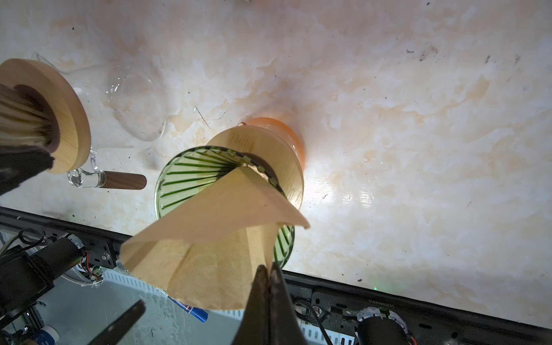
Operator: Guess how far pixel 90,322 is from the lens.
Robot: 0.53 m
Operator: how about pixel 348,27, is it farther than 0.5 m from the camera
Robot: no
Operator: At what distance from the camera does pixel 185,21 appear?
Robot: 0.24 m
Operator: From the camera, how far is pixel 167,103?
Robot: 0.28 m
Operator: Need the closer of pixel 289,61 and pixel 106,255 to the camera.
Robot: pixel 289,61
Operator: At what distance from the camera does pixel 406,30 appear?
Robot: 0.19 m
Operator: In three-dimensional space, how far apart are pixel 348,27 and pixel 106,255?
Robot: 0.56 m
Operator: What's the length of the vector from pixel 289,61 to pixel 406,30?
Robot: 0.12 m
